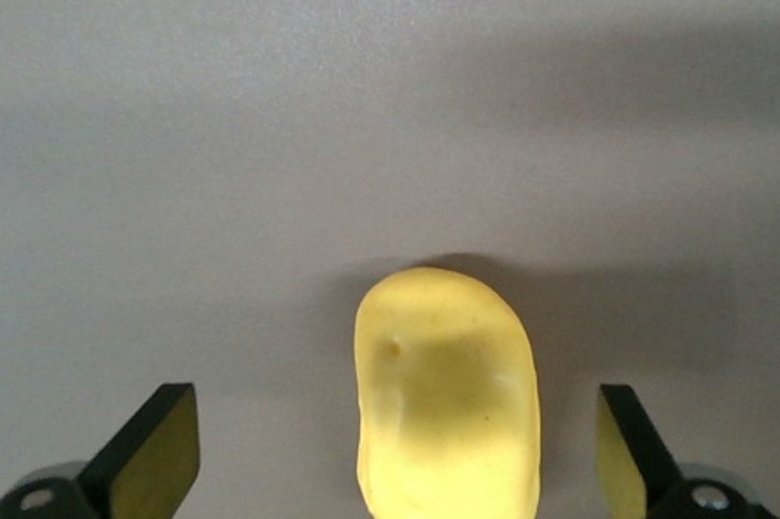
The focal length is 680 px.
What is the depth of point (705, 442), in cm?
22.0
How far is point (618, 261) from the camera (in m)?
0.214
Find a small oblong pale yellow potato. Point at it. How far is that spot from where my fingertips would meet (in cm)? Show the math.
Where the fingertips would meet: pixel (398, 429), depth ≈ 16.4 cm
Small oblong pale yellow potato: pixel (448, 446), depth ≈ 18.5 cm
Ahead = object depth - fingertip depth = 18.5 - 16.4 = 2.1 cm
Right of the fingertips ≈ 1.2 cm
Down from the fingertips ≈ 1.3 cm
Straight-line distance = √(ahead² + right² + down²) = √(2.1² + 1.2² + 1.3²) = 2.7 cm
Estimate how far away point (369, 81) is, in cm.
21.7
